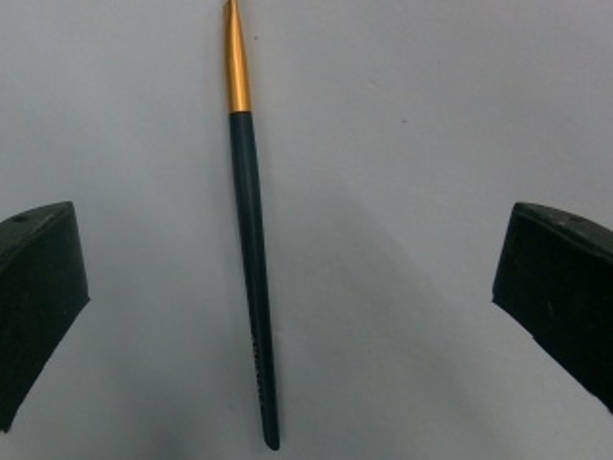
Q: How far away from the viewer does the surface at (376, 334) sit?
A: Seen from the camera, the surface at (376, 334) lies at a depth of 14.2 cm.
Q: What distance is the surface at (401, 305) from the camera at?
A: The surface at (401, 305) appears at a camera distance of 14.3 cm.
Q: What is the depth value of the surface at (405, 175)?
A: From the viewpoint of this photo, the surface at (405, 175) is 14.2 cm away.
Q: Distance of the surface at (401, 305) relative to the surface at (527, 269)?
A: The actual distance between the surface at (527, 269) and the surface at (401, 305) is close to 6.1 cm.
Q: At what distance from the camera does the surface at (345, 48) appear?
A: From the lens, the surface at (345, 48) is about 13.8 cm away.
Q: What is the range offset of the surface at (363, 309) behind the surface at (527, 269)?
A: Relative to the surface at (527, 269), the surface at (363, 309) is further back by 5.6 cm.
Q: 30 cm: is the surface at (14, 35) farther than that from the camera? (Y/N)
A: N
